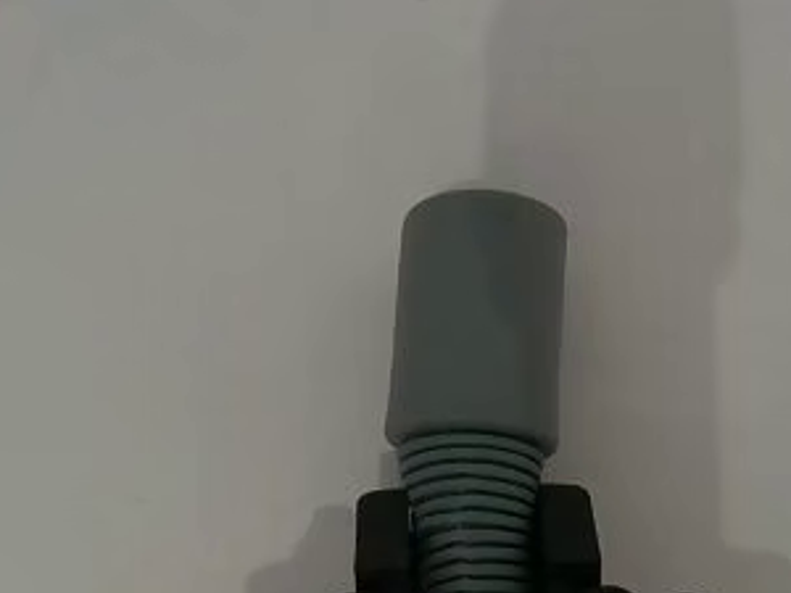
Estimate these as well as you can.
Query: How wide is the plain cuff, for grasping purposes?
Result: 2.8 cm, roughly.
